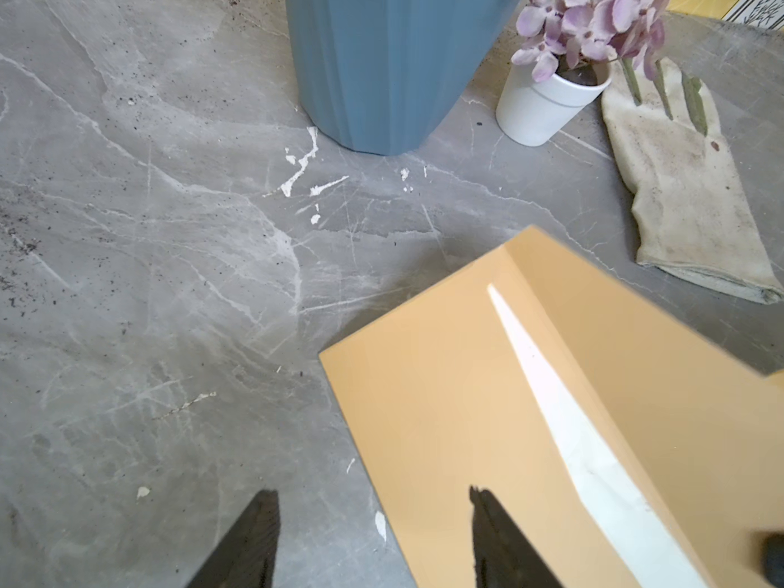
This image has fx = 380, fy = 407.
Prompt: How far must the arm move sideways so the gripper is aligned with the soiled cream glove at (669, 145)?
Response: 10.3in right

Prompt: gripper has to go left to reach the white inner strip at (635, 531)?
Response: no

Prompt: How far does the arm still need to advance before the fingertips are even with the white inner strip?
Response: 2.5in

Prompt: Estimate how much forward motion is left before the fingertips come level with the soiled cream glove.
Response: 11.2in

Prompt: What vertical offset, in the gripper frame, lies between the white inner strip and the gripper's approach axis?
Response: 4.2in down

